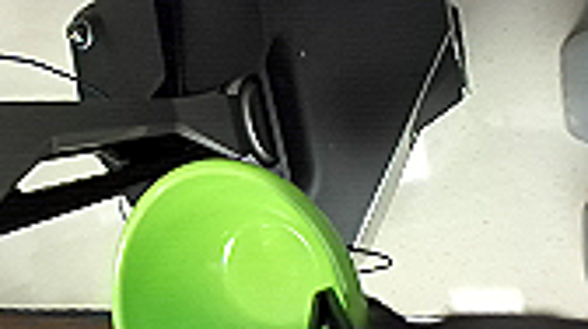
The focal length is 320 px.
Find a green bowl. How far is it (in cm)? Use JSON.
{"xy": [232, 253], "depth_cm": 18.0}
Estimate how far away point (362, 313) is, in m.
0.135
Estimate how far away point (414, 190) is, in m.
0.692
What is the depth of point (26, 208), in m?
0.174
